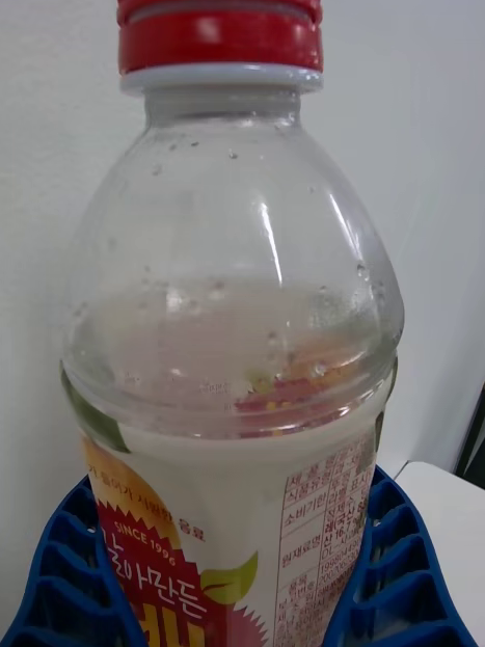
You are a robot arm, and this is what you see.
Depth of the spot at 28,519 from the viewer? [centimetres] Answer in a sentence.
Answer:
From the viewpoint of this photo, the spot at 28,519 is 15.7cm away.
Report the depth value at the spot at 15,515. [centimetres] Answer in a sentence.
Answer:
The camera sees the spot at 15,515 at a depth of 15.3cm.
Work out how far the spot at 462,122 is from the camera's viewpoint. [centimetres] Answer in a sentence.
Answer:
From the viewpoint of this photo, the spot at 462,122 is 39.1cm away.
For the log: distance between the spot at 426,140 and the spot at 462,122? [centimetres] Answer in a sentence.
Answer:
The spot at 426,140 and the spot at 462,122 sit about 8.9cm from each other.
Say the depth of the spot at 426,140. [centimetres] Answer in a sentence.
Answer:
The camera depth at the spot at 426,140 is 33.8cm.
